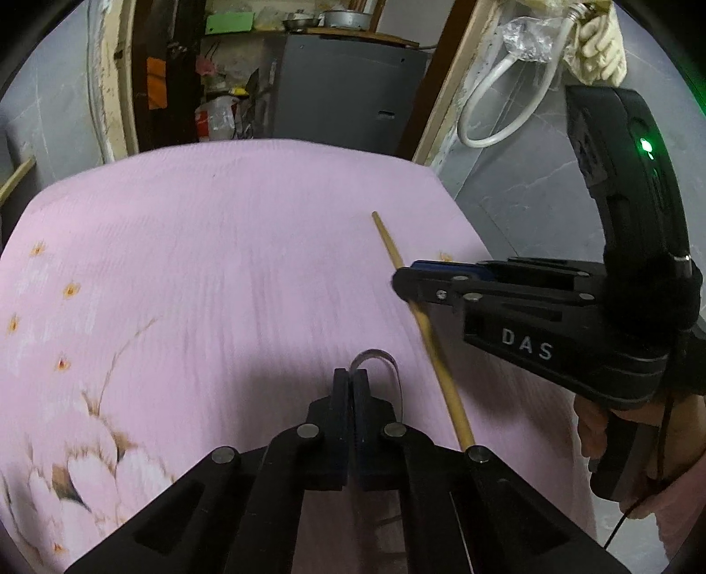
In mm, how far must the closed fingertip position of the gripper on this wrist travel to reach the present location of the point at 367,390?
28

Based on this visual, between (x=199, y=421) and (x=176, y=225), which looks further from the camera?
(x=176, y=225)

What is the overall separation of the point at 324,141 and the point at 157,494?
98.2 centimetres

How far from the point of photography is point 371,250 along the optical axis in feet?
0.575

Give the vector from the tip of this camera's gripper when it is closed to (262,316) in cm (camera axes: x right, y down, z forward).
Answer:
(-4.3, -3.0, 0.2)

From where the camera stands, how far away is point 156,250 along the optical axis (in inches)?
5.24

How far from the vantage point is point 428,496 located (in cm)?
5.1

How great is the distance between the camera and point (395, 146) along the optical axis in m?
0.918

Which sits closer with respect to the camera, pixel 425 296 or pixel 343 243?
pixel 425 296

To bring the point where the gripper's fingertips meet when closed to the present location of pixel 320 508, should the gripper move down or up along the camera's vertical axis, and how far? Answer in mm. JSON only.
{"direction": "down", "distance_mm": 49}

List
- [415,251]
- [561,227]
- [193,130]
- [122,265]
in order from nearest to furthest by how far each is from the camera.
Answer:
[122,265] → [415,251] → [561,227] → [193,130]

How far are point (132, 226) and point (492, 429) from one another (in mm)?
260

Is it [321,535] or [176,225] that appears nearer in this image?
[321,535]

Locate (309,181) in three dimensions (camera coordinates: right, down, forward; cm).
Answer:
(-3.1, -10.0, 19.9)

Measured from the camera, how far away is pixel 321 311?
0.466ft

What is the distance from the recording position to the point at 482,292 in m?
0.110

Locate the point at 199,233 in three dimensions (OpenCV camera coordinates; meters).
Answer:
(-0.094, -0.046, 0.147)

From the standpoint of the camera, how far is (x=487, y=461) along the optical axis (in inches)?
2.44

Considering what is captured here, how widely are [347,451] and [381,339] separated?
0.075 m

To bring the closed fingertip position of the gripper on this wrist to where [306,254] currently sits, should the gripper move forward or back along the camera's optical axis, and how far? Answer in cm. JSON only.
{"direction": "forward", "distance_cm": 3.0}

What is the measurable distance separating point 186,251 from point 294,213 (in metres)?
0.077

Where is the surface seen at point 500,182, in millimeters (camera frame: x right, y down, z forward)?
(365, -300, 530)

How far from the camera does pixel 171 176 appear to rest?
166 mm

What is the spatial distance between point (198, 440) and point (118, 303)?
0.292 ft

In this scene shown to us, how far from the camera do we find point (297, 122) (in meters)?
0.708

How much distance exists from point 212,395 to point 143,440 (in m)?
0.043

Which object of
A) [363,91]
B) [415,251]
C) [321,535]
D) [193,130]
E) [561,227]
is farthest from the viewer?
[193,130]
